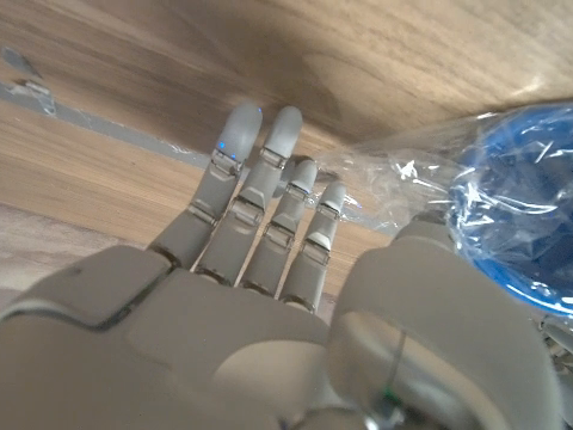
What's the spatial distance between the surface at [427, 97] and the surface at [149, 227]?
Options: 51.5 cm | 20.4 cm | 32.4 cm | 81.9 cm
32.4 cm
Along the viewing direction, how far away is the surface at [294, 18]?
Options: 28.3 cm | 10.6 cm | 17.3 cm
10.6 cm
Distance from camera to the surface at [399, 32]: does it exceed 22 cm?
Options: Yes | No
No
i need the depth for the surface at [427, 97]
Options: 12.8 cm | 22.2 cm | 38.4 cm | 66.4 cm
12.8 cm
